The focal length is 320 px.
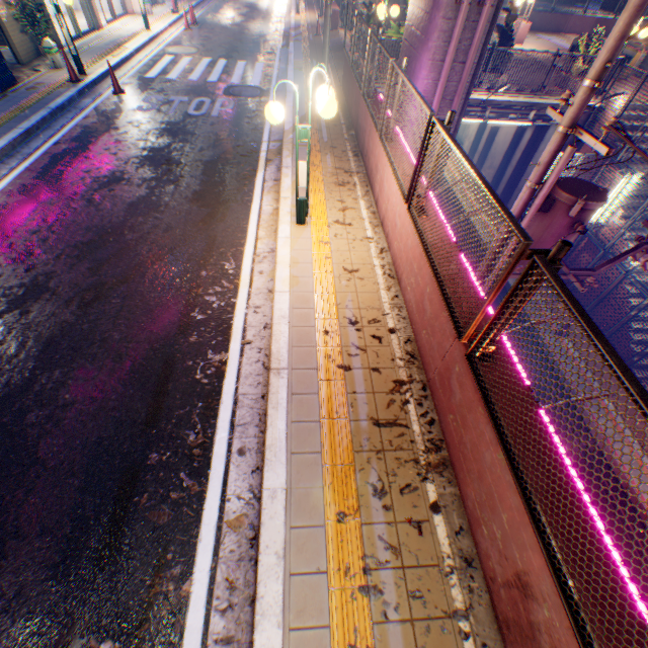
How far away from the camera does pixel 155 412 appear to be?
3.83 metres

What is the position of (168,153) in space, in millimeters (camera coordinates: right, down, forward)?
(-3867, -4245, 8062)

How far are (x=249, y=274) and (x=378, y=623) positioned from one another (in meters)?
4.63

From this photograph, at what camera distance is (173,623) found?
8.86ft

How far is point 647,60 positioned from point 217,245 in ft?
72.0

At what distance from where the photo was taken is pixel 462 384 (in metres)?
3.20

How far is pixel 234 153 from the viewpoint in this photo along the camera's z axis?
8312mm

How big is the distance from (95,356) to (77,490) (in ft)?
5.48

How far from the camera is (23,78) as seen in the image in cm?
1022

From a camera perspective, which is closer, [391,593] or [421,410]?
[391,593]

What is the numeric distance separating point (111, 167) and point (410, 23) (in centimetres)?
916

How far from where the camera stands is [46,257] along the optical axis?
538cm

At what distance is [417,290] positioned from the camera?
14.4ft

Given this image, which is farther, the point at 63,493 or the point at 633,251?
the point at 633,251

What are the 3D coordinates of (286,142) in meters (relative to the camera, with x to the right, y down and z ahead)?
(-0.99, -4.75, 8.46)

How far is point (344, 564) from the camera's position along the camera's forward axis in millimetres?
2857

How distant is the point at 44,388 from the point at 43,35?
1523 cm

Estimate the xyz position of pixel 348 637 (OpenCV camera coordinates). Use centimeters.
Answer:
(20, 248, 256)

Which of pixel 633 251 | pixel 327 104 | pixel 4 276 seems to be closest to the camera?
pixel 327 104

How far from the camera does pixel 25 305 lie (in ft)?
15.5

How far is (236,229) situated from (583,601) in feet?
21.1

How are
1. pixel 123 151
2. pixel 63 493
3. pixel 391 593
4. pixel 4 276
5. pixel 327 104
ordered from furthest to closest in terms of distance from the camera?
pixel 123 151
pixel 4 276
pixel 327 104
pixel 63 493
pixel 391 593
